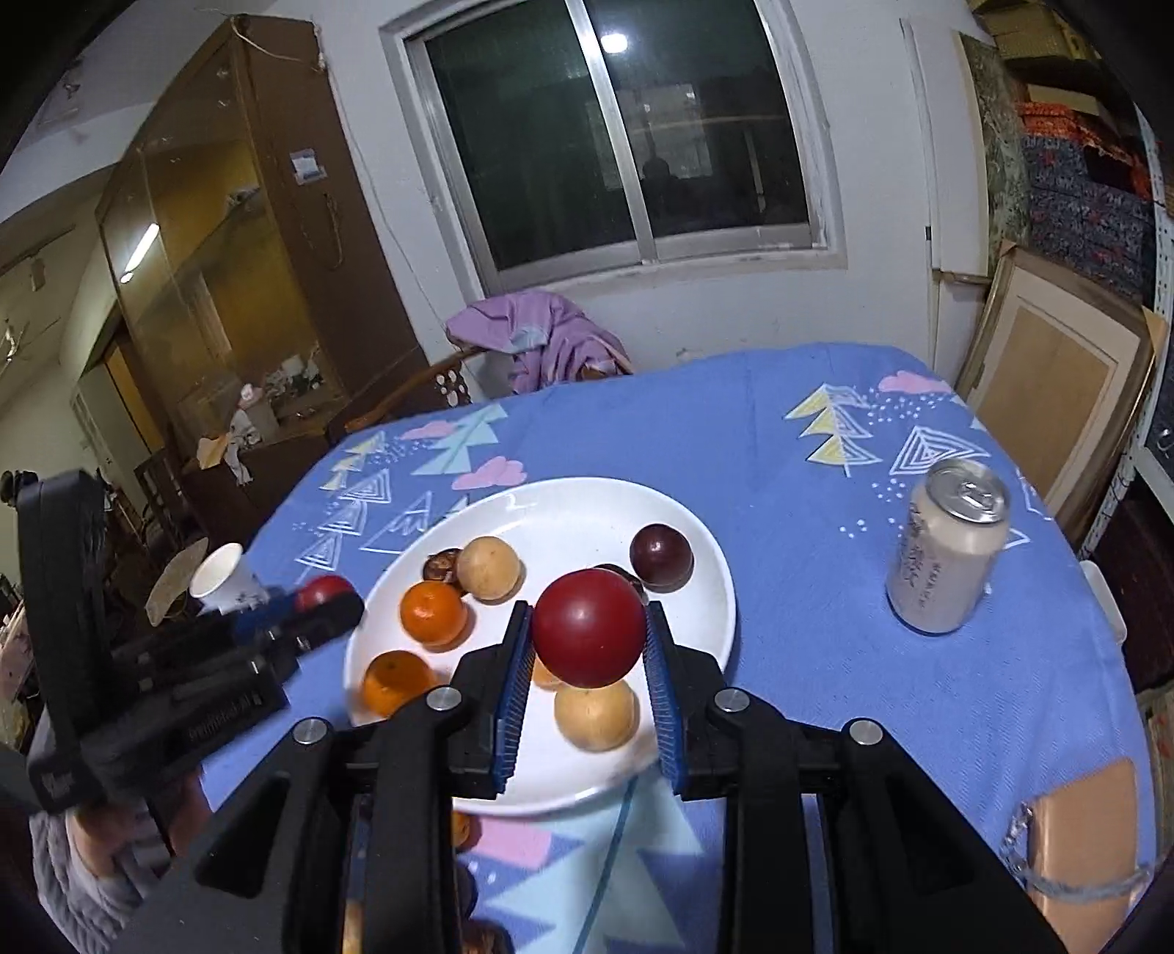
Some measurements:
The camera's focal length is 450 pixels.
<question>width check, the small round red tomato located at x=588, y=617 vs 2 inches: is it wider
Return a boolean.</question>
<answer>false</answer>
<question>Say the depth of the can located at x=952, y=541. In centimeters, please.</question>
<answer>around 17.0 centimeters</answer>
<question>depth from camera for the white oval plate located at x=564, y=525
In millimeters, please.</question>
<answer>around 352 millimeters</answer>
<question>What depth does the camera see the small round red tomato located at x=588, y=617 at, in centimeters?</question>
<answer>around 10.9 centimeters</answer>
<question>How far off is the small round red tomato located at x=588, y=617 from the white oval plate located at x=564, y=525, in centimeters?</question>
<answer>around 24.4 centimeters</answer>
